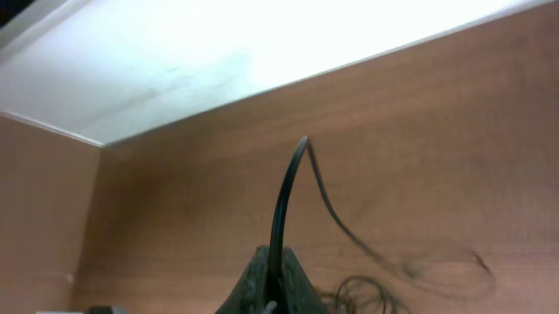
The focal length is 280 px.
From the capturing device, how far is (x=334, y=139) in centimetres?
58.0

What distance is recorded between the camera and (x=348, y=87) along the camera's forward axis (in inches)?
23.77

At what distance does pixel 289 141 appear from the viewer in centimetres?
62.8

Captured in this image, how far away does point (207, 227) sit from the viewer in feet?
2.16

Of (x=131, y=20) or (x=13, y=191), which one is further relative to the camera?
(x=13, y=191)

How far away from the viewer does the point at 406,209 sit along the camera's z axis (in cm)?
47.7

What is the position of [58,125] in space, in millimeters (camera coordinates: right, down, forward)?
(-652, -95, 839)

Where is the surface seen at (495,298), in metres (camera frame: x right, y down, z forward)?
(0.304, 0.197, 0.390)

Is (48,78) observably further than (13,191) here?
No

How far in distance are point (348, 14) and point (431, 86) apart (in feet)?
0.67

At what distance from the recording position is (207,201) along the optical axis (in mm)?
682

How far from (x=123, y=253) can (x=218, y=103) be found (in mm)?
479

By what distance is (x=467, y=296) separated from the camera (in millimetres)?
404

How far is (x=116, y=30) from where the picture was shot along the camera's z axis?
522mm

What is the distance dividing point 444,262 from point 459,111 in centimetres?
25.5

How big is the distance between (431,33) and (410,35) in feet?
0.13

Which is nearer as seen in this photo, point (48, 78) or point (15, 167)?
point (48, 78)
